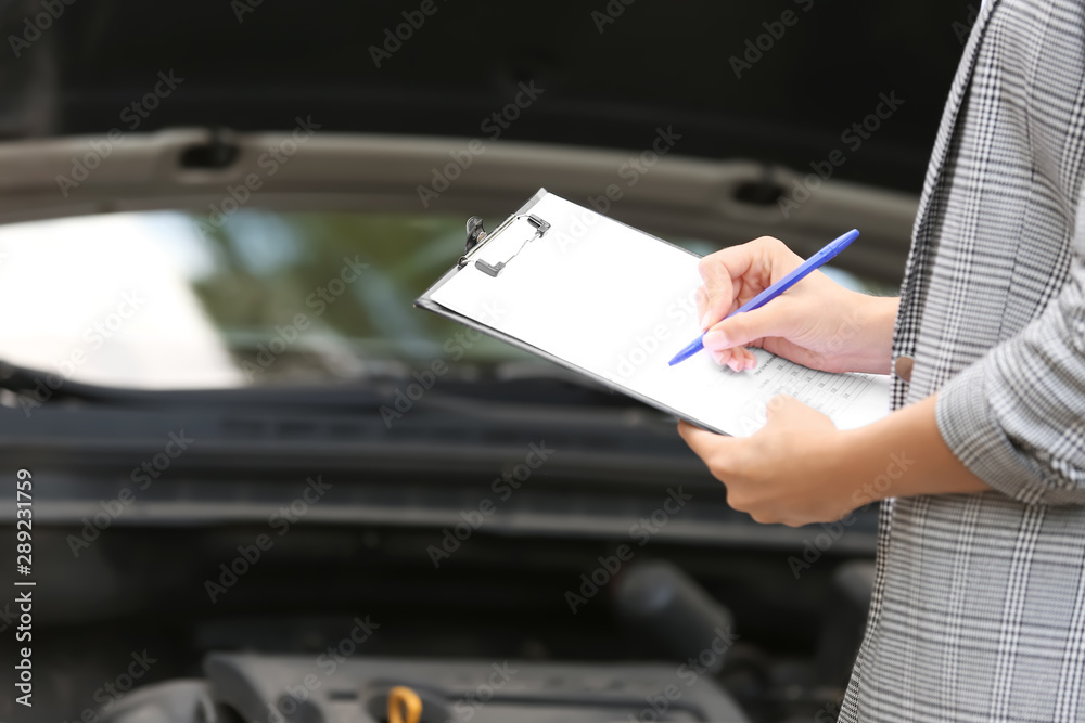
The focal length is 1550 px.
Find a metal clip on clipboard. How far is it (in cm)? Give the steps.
Position in the image: (482, 237)
Endpoints: (457, 263), (548, 221)
Apparent size = √((548 - 457)² + (263 - 221)²) = 100 px
Physical size ≈ 6.5 cm
Depth = focal length × physical size / apparent size = 1550 × 6.5 / 100 = 100.8 cm
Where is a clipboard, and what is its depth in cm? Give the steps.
Position in the image: (646, 377)
Endpoints: (463, 250), (864, 423)
Apparent size = √((864 - 463)² + (423 - 250)²) = 437 px
Physical size ≈ 27.5 cm
Depth = focal length × physical size / apparent size = 1550 × 27.5 / 437 = 97.5 cm
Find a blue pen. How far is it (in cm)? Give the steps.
Position in the image: (778, 287)
Endpoints: (669, 363), (856, 231)
Apparent size = √((856 - 669)² + (363 - 231)²) = 229 px
Physical size ≈ 14.2 cm
Depth = focal length × physical size / apparent size = 1550 × 14.2 / 229 = 96.1 cm
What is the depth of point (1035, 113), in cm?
82.3
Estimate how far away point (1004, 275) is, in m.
0.849
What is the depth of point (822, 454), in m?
0.861
